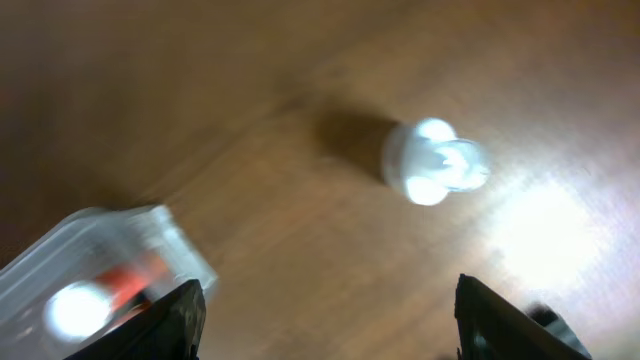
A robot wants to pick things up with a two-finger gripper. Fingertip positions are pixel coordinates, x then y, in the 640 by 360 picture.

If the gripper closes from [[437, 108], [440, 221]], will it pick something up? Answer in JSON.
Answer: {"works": true}

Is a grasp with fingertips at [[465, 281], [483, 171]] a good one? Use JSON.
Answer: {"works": false, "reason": "slips"}

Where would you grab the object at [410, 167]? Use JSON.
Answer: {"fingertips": [[428, 221], [449, 107]]}

